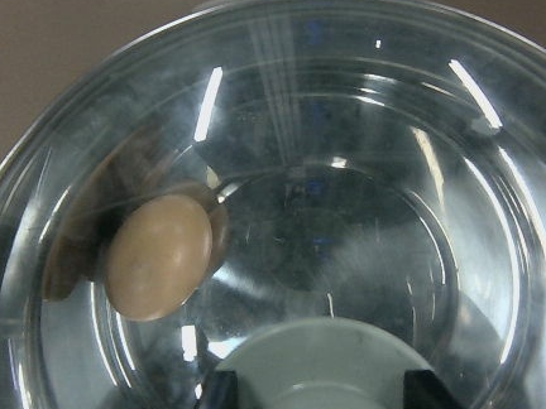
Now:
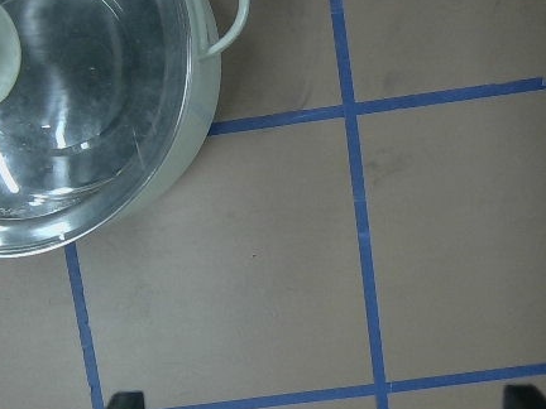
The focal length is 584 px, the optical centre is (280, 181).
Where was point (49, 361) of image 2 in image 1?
out of view
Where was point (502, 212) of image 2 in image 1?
out of view
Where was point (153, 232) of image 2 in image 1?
out of view
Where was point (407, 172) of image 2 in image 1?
out of view
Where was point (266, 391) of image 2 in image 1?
out of view
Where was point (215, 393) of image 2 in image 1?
out of view
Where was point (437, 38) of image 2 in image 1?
out of view
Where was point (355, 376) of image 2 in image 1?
out of view
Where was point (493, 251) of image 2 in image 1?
out of view
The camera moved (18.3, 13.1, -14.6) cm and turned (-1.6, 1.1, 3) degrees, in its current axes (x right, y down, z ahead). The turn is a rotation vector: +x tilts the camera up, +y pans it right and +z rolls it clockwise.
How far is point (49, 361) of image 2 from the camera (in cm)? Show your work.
In image 1: out of view, so can't triangulate
Depth by eye ≈ 50.1 cm
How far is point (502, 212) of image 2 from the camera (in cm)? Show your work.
In image 1: out of view, so can't triangulate
Depth by eye ≈ 47.6 cm
